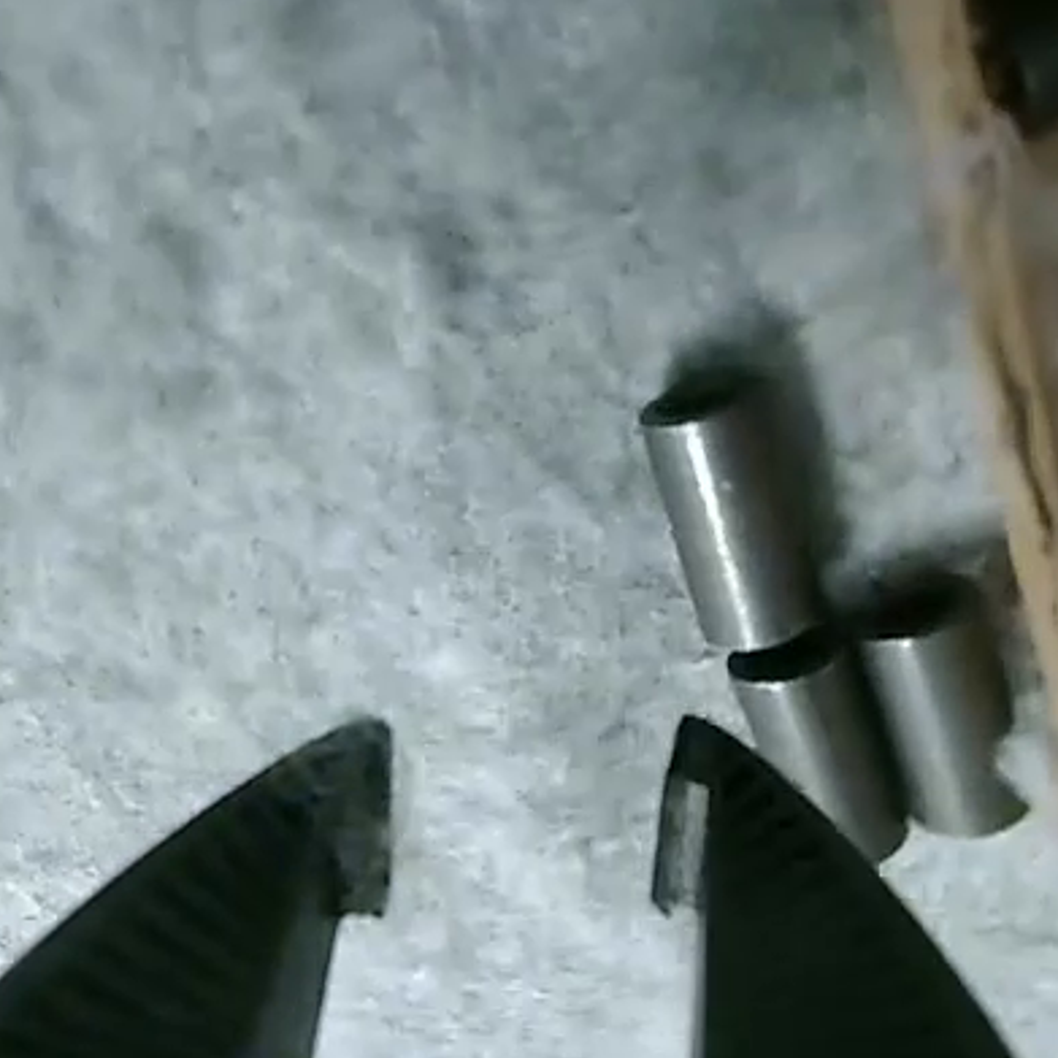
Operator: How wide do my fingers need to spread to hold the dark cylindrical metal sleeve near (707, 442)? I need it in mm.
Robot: About 16 millimetres across.
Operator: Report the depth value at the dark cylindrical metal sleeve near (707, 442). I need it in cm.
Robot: About 16.6 centimetres.
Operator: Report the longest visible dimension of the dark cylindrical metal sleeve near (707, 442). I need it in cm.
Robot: Maybe 3.8 centimetres.
